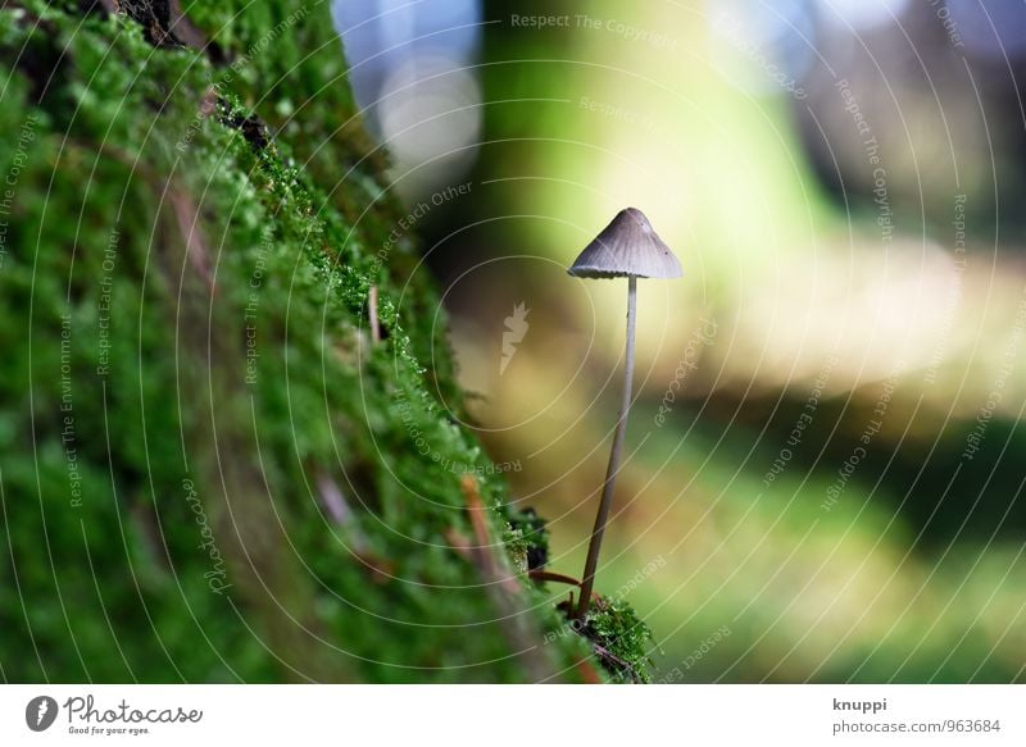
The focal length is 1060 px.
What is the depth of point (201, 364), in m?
0.115
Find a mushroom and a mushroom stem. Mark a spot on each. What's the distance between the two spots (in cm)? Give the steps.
Mushroom: pixel (621, 262), depth: about 16.1 cm
Mushroom stem: pixel (612, 455), depth: about 16.9 cm
Offset in the image plane: about 3.0 cm
Depth offset = 16.9 - 16.1 = 0.8 cm
Distance = sqrt(offset in the image plane^2 + depth offset^2) = sqrt(3.0^2 + 0.8^2) = 3.1 cm
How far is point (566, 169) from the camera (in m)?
0.250
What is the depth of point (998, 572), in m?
0.249
